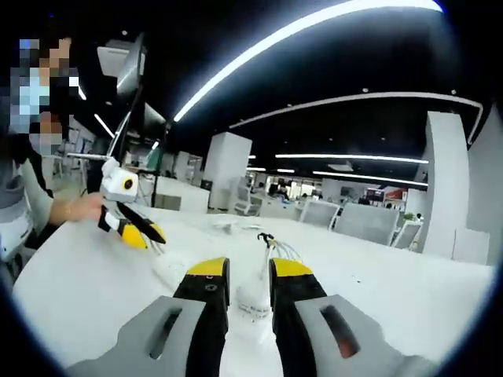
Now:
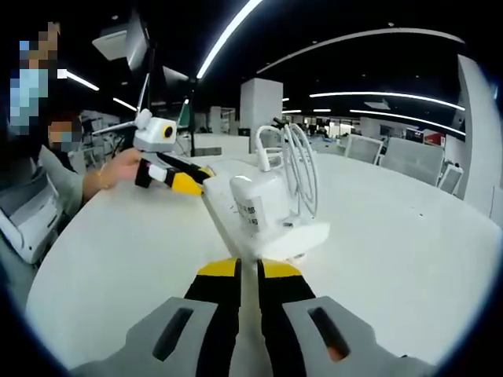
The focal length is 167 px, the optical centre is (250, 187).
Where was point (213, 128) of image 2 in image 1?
[178, 173]
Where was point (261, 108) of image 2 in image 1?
[227, 162]
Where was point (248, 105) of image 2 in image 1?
[215, 157]
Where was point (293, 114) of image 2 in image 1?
[257, 171]
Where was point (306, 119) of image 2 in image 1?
[269, 178]
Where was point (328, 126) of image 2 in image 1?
[289, 186]
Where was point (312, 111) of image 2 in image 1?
[276, 171]
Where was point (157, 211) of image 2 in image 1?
[116, 262]
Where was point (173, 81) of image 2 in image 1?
[150, 121]
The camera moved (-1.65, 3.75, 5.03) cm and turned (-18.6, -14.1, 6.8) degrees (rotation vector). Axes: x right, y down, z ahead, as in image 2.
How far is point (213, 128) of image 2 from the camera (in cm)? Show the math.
Same point in image 1: (178, 173)
Lens distortion: too large to triangulate
Depth ≈ 541.1 cm
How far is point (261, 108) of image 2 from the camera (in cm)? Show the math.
Same point in image 1: (227, 162)
Lens distortion: too large to triangulate
Depth ≈ 439.3 cm
